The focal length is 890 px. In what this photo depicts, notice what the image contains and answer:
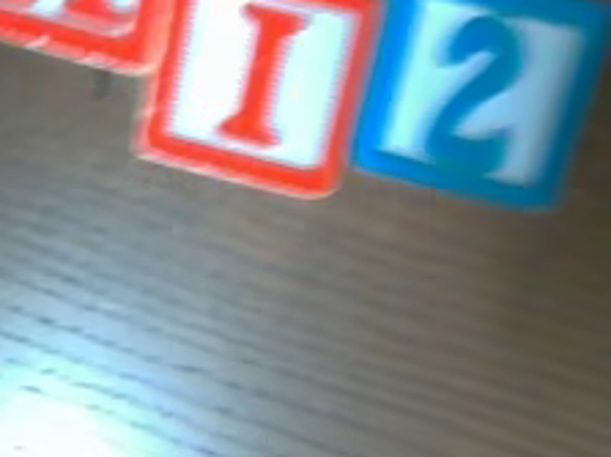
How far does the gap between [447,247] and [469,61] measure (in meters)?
0.043

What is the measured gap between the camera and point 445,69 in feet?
0.420

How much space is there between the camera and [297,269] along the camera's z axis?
16.4cm

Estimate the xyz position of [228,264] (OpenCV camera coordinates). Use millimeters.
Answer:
(-14, 7, 164)

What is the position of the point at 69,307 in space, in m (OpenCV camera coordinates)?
(-0.045, 0.015, 0.167)

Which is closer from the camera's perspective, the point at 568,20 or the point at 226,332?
the point at 568,20

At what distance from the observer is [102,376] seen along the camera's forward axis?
6.60 inches

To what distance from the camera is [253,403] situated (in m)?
0.167

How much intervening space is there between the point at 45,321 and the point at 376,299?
0.063 meters

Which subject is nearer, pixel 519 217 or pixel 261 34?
pixel 261 34

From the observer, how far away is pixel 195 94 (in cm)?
13.0

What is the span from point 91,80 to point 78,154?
0.013 m

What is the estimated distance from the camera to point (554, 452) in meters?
0.165

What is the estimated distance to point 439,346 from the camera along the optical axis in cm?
16.4

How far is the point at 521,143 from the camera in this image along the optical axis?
0.422ft

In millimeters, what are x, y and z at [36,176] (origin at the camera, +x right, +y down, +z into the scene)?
(-50, -10, 165)

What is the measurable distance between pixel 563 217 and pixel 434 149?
0.138 feet

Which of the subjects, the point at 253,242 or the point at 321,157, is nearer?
the point at 321,157

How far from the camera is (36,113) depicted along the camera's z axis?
16.3cm

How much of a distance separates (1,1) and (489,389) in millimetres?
106
